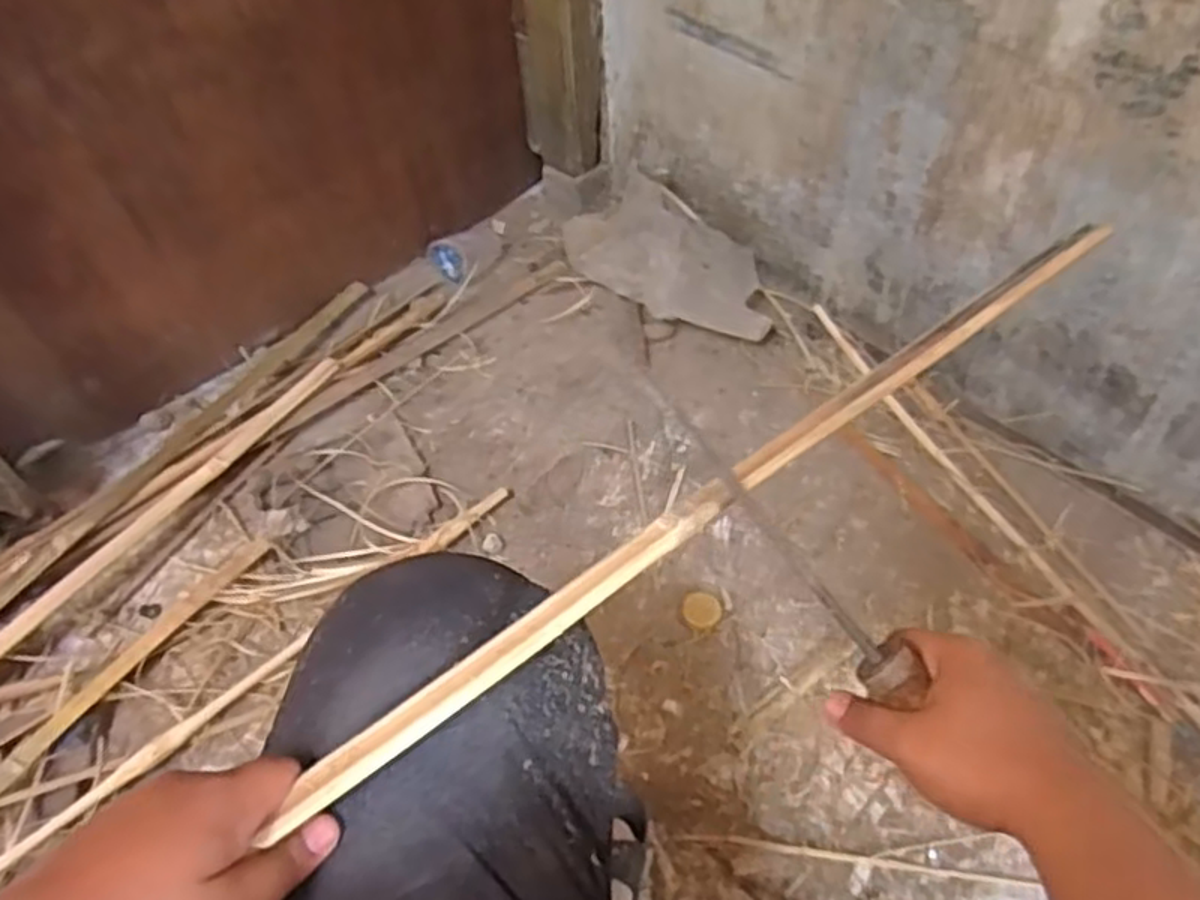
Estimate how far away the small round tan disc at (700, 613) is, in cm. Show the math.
Edges: (680, 610), (724, 610)
Physical span ≈ 4.4 cm
Span in the image = 724 − 680 = 44 px
Focal length ≈ 900 px
Depth = focal length × physical span ÷ span in the image = 900 × 4.4 ÷ 44 = 90.0 cm
